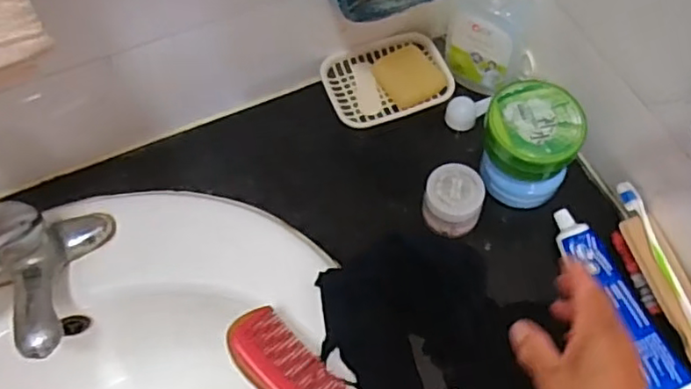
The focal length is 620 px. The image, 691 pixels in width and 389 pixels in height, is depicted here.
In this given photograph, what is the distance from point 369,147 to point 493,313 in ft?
0.748

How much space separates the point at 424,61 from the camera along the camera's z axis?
0.708 meters

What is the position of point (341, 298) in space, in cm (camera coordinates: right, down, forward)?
(-0.2, 9.7, 59.2)

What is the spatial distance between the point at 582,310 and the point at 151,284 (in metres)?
0.423

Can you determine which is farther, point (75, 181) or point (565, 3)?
point (75, 181)

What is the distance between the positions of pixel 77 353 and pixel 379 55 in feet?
1.474

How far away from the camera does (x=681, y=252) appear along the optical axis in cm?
58.0

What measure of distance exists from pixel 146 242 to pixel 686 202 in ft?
1.709

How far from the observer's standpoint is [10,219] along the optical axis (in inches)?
22.22

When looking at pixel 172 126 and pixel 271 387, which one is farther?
pixel 172 126

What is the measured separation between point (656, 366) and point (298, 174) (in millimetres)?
404

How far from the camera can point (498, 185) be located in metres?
0.637

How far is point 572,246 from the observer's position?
1.949ft

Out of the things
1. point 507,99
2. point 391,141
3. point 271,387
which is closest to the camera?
point 271,387

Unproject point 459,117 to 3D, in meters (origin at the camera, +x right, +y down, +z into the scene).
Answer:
(0.130, -0.087, 0.684)

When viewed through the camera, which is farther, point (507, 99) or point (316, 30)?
point (316, 30)

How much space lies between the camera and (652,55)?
51.1cm

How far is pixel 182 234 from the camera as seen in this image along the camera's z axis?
64.3 centimetres

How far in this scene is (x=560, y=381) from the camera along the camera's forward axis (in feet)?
1.276

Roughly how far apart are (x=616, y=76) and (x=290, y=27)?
352mm

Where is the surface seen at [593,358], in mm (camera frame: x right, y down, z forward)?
(159, 105, 383)

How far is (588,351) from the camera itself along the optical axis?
1.276ft

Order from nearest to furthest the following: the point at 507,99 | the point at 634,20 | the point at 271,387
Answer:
1. the point at 271,387
2. the point at 634,20
3. the point at 507,99
